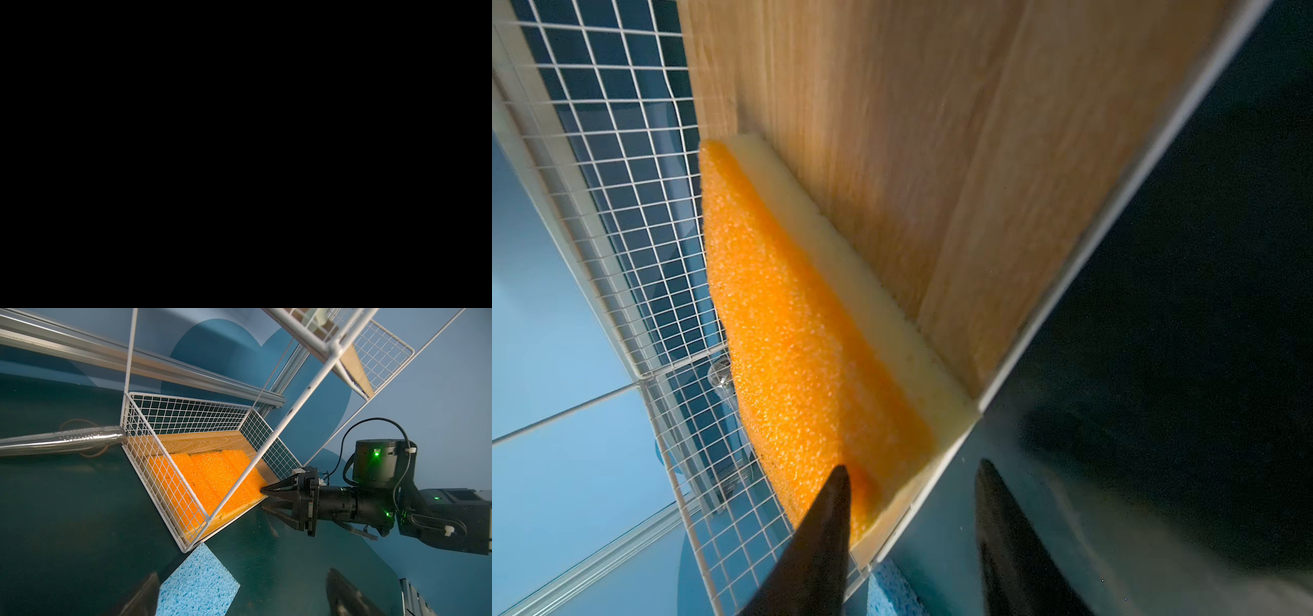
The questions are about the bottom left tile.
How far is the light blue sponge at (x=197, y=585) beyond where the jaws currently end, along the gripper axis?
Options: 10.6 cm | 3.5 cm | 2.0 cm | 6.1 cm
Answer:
6.1 cm
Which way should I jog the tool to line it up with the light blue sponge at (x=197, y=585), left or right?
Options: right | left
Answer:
left
